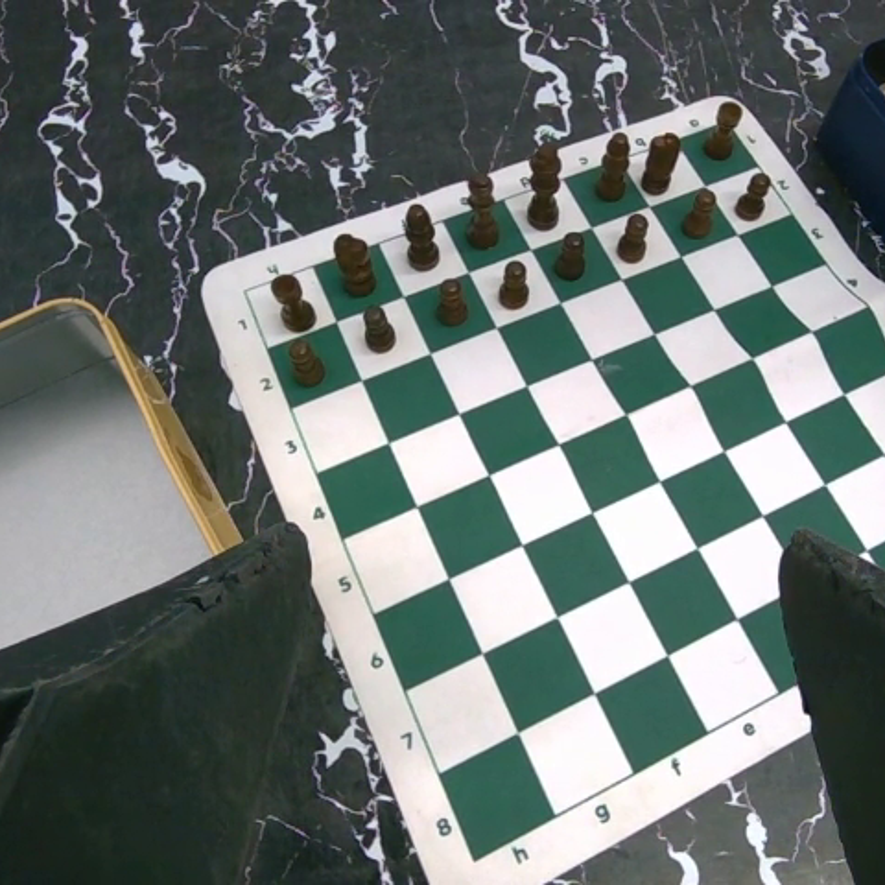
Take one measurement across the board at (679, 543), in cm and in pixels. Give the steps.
Real size ≈ 28.5 cm
Edge pixels: (555, 228), (764, 756)
Size in the image = √((764 - 555)² + (756 - 228)²) = 568 px
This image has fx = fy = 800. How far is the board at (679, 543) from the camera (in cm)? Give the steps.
Depth = focal length · real size / size in the image = 800 · 28.5 / 568 = 40.1 cm
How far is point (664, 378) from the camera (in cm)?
40.7
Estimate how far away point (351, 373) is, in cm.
39.8
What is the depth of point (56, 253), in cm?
41.6
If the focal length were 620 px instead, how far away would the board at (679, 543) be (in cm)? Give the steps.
Depth = focal length · real size / size in the image = 620 · 28.5 / 568 = 31.1 cm
